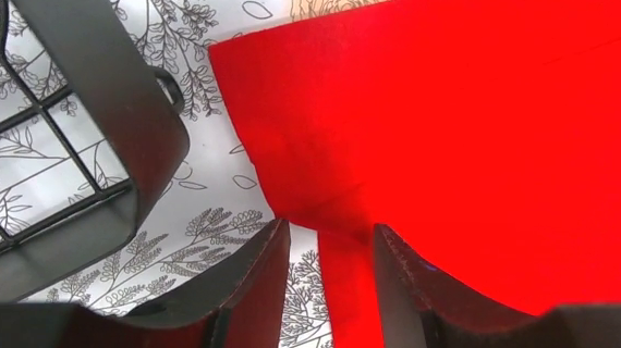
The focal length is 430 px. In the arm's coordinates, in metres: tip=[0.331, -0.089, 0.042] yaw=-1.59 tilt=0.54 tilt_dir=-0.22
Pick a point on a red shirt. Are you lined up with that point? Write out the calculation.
Red shirt: pixel (484, 112)
Spot straight below the gripper: (324, 209)
Offset right in the image ≈ 0.061 m
Offset up in the image ≈ 0.037 m
Image right, in the arm's axes = (cos(yaw), sin(yaw)) = (cos(-1.59), sin(-1.59)) = (-0.019, -1.000)
Image up, in the arm's axes = (-sin(yaw), cos(yaw)) = (1.000, -0.019)
Move = offset right × image right + offset up × image up = 0.061 × (-0.019, -1.000) + 0.037 × (1.000, -0.019) = (0.036, -0.062) m
New position = tip + move = (0.331, -0.089) + (0.036, -0.062) = (0.367, -0.151) m
Distance to move = √(0.036² + (-0.062)²) = 0.072 m
Lined up (within 0.02 m)? 0.072 ≥ 0.02, so no
